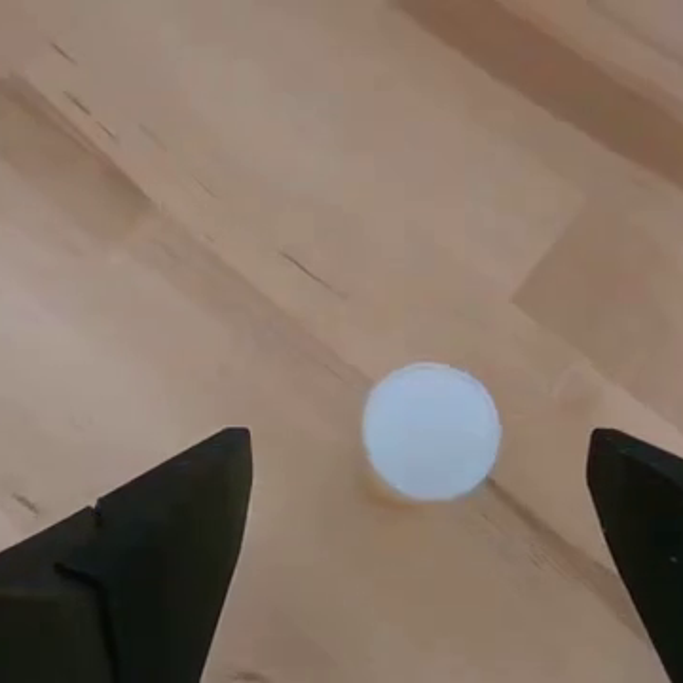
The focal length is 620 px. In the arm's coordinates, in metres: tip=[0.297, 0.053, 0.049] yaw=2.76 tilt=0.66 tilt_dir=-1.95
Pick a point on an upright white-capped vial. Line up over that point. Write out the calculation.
Upright white-capped vial: at (431, 431)
Where the gripper would land: (428, 450)
Gap right in the picture ≈ 0.001 m
Gap up in the picture ≈ 0.004 m
Picture right, in the arm's axes = (cos(yaw), sin(yaw)) = (cos(2.76), sin(2.76)) = (-0.928, 0.372)
Picture up, in the arm's axes = (-sin(yaw), cos(yaw)) = (-0.372, -0.928)
Move = gap right * picture right + gap up * picture up = 0.001 * (-0.928, 0.372) + 0.004 * (-0.372, -0.928) = (-0.002, -0.003) m
Target = tip + move = (0.297, 0.053) + (-0.002, -0.003) = (0.295, 0.050) m
Distance to move = sqrt((-0.002)^2 + (-0.003)^2) = 0.004 m
Lined up already (within 0.02 m)? 0.004 < 0.02, so yes
